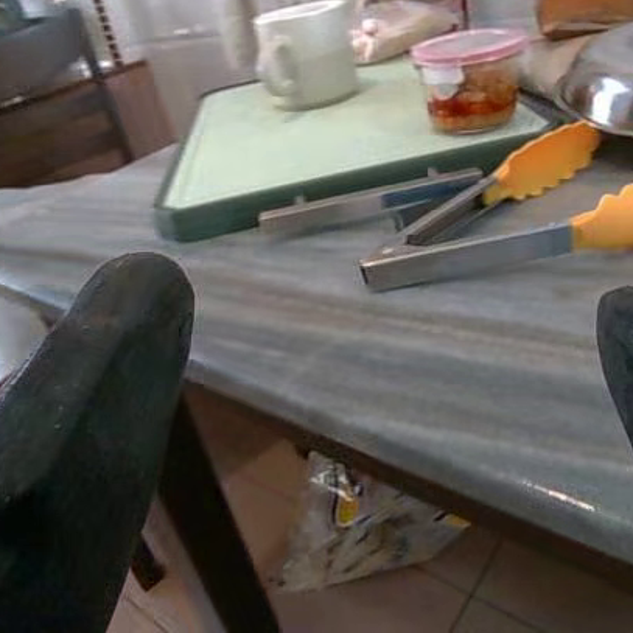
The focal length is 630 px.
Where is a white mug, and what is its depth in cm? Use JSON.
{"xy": [308, 48], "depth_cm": 55.4}
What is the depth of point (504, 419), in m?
0.226
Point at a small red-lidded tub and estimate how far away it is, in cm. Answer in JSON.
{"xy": [472, 78], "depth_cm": 42.0}
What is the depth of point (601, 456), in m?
0.204
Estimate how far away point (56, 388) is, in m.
0.065
